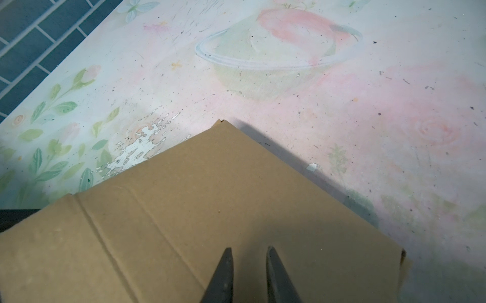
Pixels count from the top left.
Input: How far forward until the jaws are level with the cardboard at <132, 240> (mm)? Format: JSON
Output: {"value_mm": 19}
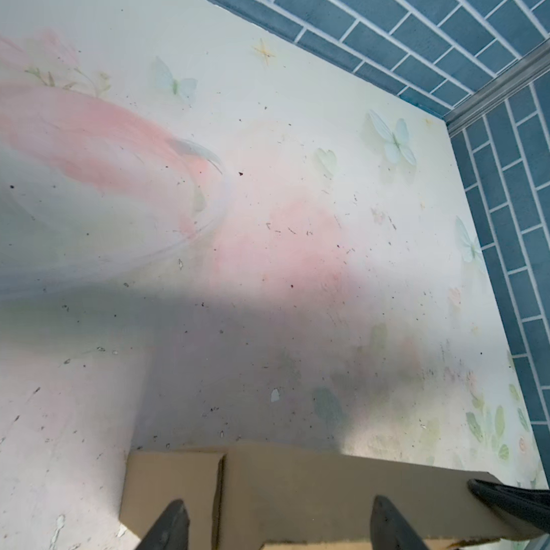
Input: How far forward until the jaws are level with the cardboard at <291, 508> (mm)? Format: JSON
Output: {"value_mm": 18}
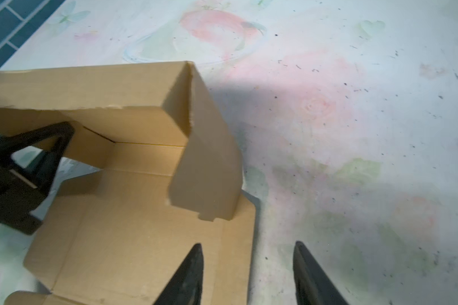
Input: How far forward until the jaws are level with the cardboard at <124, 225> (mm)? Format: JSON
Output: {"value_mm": 109}
